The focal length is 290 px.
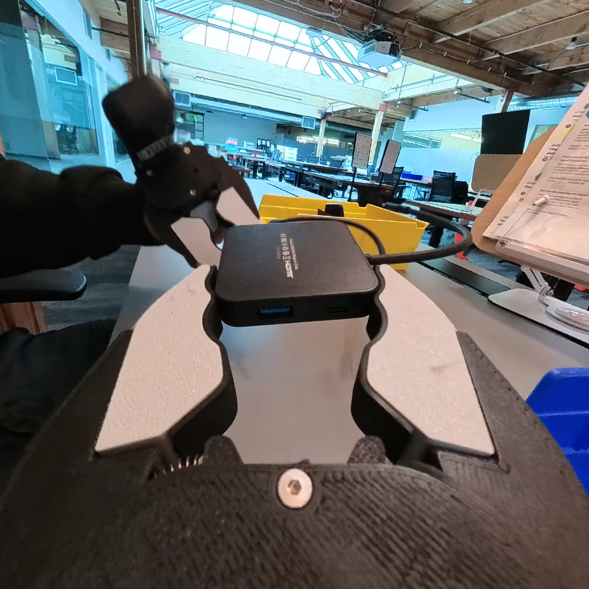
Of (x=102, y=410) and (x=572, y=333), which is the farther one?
(x=572, y=333)

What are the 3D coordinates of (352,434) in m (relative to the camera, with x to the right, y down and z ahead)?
(0.044, 0.105, 0.223)

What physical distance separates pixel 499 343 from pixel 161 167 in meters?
0.444

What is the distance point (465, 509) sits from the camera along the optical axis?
4.9 cm

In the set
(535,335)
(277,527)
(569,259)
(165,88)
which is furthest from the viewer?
(535,335)

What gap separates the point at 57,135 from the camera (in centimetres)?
452.9

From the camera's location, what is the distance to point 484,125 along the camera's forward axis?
1776 mm

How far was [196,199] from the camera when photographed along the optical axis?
0.872ft

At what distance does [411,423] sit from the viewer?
65 millimetres

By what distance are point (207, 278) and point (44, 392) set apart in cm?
27.4

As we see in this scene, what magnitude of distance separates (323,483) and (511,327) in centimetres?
49.0

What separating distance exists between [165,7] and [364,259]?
6.921 metres

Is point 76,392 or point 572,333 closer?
point 76,392

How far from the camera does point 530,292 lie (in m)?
0.576

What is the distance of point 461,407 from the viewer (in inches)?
2.68

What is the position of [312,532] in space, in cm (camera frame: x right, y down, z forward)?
(0.3, 3.6, 4.6)

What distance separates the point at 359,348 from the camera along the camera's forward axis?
1.072ft

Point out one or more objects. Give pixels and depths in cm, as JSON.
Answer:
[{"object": "document stand", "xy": [567, 181], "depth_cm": 42.6}, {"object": "black switch", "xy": [295, 268], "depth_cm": 11.5}]
